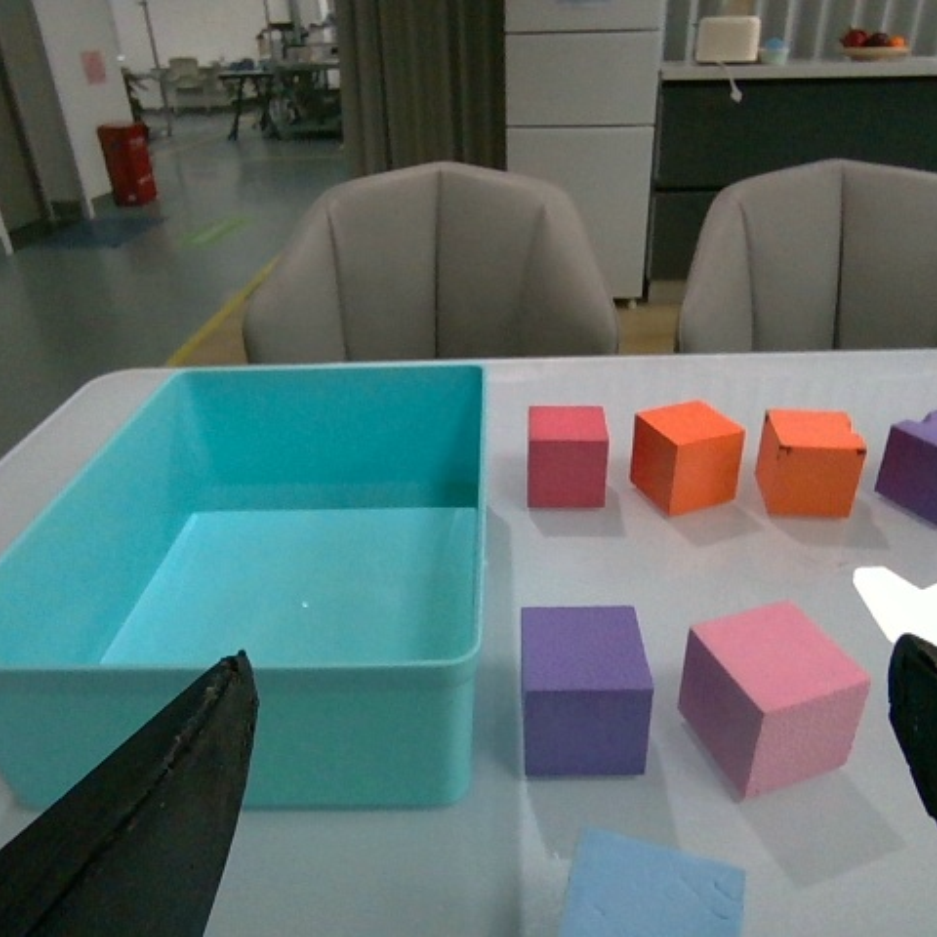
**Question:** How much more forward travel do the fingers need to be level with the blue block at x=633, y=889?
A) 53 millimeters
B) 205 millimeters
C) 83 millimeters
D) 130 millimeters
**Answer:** C) 83 millimeters

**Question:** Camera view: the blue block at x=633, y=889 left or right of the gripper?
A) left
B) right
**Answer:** B) right

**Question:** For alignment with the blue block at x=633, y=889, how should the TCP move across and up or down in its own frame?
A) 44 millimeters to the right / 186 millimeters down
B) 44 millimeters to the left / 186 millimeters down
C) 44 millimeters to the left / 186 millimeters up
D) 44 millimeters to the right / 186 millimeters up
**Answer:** A) 44 millimeters to the right / 186 millimeters down

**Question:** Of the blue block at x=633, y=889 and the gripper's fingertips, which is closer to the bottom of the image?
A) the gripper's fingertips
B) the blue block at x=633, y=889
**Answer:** B) the blue block at x=633, y=889

